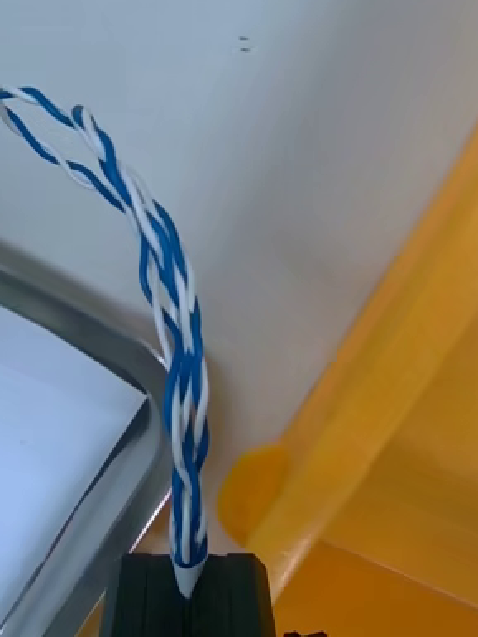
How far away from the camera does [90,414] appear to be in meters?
0.24

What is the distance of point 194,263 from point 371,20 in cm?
9.8

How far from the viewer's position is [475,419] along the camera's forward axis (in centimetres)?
25.3

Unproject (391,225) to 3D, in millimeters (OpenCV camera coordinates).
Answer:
(52, -32, 226)

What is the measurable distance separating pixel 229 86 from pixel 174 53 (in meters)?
0.02

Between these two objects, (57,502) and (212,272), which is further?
(57,502)

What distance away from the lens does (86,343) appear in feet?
0.76

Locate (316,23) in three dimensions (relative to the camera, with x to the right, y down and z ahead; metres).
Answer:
(0.025, -0.093, 0.200)

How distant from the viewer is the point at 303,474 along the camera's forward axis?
182 millimetres

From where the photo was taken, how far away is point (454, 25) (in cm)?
20.2

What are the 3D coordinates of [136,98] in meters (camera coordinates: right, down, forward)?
(-0.033, -0.072, 0.205)

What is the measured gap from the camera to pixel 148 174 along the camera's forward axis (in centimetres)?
21.4

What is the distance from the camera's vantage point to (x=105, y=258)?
224mm

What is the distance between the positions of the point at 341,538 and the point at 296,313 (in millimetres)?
97

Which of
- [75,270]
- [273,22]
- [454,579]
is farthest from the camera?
[454,579]

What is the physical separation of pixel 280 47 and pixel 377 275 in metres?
0.09

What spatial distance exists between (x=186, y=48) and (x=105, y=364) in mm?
112

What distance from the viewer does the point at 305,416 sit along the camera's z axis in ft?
0.80

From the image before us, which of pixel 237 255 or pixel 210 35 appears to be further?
pixel 237 255

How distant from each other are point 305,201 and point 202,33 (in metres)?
0.06

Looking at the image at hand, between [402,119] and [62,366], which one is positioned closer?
[402,119]

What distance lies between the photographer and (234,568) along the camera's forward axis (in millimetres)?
101

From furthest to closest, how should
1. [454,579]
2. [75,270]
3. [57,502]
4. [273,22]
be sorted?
[454,579]
[57,502]
[75,270]
[273,22]
